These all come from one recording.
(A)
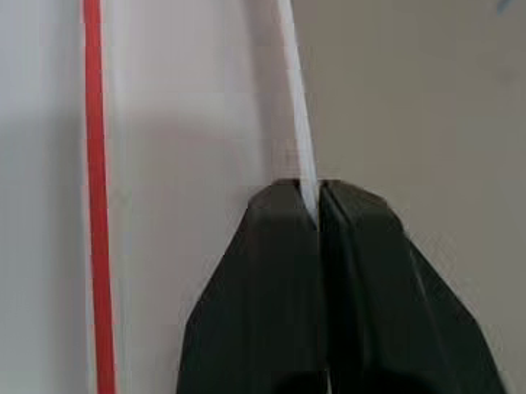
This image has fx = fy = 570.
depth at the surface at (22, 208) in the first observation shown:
4.5 inches
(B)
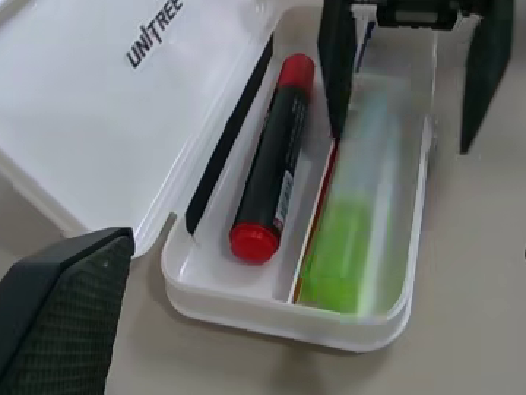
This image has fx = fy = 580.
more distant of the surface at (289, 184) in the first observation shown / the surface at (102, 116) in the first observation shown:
The surface at (102, 116) in the first observation shown
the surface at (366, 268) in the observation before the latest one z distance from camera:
2.7 inches
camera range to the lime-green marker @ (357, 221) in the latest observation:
8.9 inches
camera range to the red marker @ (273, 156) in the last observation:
9.6 inches
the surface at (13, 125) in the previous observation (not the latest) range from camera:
4.7 inches
